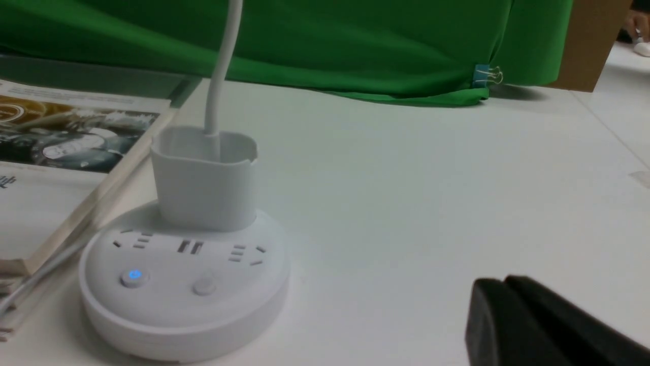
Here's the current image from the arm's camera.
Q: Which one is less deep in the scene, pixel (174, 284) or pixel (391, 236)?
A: pixel (174, 284)
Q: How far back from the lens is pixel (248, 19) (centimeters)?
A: 54.6 cm
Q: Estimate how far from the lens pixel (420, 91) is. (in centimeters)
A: 59.2 cm
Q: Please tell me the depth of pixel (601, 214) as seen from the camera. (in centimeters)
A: 43.2 cm
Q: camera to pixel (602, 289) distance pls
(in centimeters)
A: 35.0 cm
